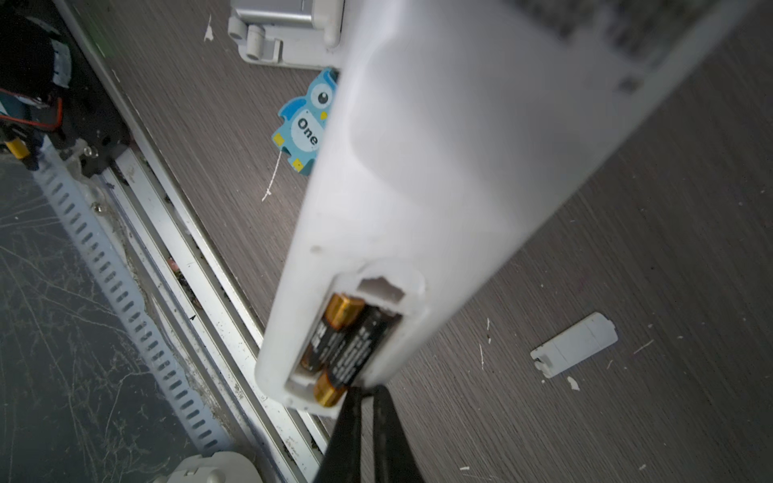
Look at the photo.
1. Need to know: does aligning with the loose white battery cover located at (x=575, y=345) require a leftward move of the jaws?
no
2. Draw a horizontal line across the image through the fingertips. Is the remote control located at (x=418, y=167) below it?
no
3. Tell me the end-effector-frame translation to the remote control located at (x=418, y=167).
9 mm to the right, 78 mm up, 14 mm back
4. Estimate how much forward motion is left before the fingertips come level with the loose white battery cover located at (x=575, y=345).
93 mm
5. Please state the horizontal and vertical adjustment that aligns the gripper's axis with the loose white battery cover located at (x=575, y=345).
165 mm to the right, 75 mm down
